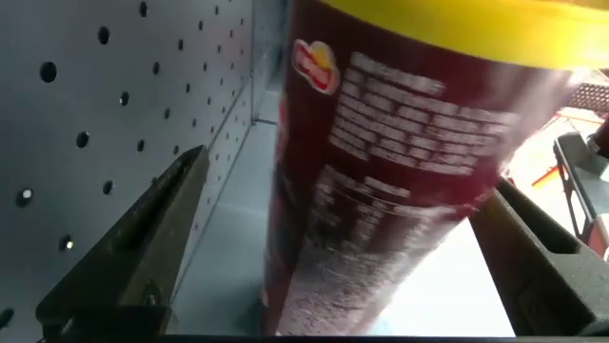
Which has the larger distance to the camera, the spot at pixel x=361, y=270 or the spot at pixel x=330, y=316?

The spot at pixel x=330, y=316

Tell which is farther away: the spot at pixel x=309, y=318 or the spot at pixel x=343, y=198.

The spot at pixel x=309, y=318

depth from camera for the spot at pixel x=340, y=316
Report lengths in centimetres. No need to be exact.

11 centimetres

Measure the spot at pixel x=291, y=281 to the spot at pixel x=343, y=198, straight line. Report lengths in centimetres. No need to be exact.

5 centimetres

